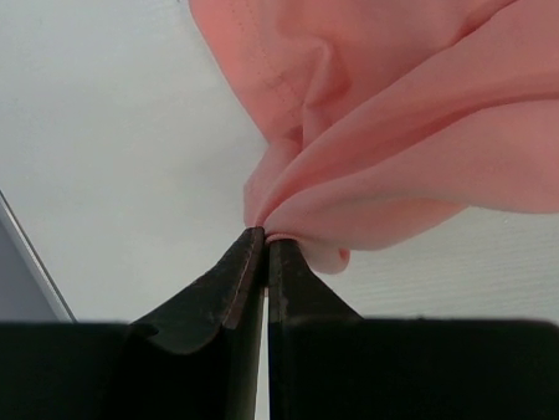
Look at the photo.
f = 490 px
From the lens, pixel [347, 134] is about 17.9 cm away.
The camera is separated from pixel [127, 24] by 21.7 cm.
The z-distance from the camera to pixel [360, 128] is 18.0 cm.
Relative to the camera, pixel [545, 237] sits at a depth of 22.2 cm.
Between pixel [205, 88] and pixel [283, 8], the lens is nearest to pixel [283, 8].
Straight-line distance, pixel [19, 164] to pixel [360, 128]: 19.4 cm.
